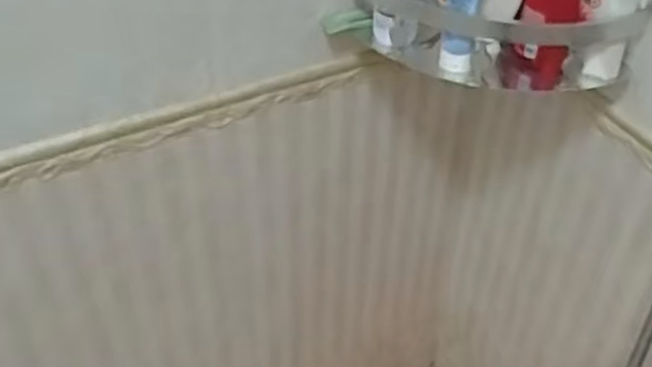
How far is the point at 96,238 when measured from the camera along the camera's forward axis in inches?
35.85

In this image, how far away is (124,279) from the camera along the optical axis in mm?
979

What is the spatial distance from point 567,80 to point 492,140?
1.096 ft

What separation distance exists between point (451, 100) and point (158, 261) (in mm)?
459

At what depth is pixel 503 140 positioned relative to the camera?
105.4cm

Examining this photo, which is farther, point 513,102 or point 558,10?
point 513,102

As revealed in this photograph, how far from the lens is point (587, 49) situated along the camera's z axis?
0.733 metres

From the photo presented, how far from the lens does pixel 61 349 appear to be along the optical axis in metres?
1.000

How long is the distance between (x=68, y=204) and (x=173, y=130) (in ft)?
0.453

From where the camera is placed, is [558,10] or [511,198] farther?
[511,198]

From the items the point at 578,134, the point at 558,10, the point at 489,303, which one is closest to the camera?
the point at 558,10

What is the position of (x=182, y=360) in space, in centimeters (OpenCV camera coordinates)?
(-21.1, 26.2, 116.0)

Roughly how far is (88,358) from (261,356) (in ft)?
1.037

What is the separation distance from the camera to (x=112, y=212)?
0.900 m

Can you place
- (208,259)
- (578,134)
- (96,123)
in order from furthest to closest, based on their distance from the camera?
1. (208,259)
2. (578,134)
3. (96,123)

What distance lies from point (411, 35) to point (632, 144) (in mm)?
298

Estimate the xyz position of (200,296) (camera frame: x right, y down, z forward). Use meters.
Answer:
(-0.173, 0.157, 1.081)

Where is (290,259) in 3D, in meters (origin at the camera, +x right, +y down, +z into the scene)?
(-0.051, 0.112, 1.130)

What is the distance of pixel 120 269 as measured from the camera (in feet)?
3.157

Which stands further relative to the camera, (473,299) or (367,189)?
(473,299)

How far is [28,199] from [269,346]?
21.66 inches

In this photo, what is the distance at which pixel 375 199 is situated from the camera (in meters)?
1.146

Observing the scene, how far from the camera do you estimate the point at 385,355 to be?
1.503m
